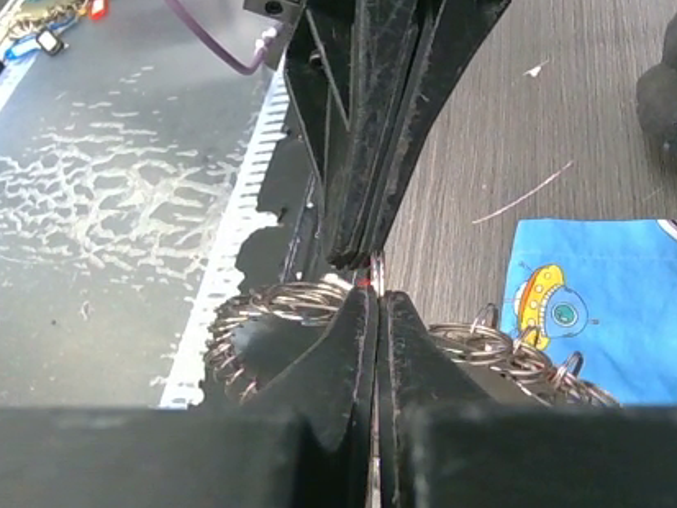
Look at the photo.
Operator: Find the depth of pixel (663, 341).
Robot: Estimated at 333 mm.
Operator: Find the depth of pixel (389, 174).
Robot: Estimated at 173 mm.
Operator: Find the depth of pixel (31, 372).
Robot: Estimated at 484 mm.
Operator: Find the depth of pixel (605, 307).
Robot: Estimated at 353 mm.
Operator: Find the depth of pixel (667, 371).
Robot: Estimated at 323 mm.
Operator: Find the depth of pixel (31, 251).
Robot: Estimated at 562 mm.
